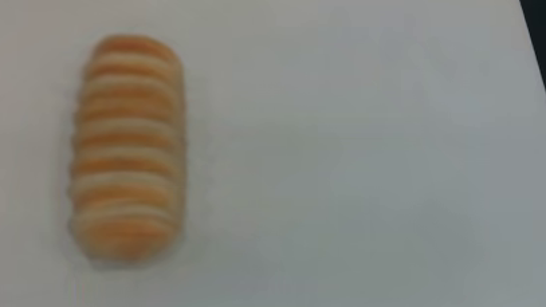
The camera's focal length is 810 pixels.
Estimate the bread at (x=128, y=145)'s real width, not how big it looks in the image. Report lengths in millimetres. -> 63 mm
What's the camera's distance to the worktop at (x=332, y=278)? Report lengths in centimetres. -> 48.7 cm
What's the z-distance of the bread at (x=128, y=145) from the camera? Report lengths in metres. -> 0.458 m
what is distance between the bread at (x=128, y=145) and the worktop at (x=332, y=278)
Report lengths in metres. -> 0.140 m
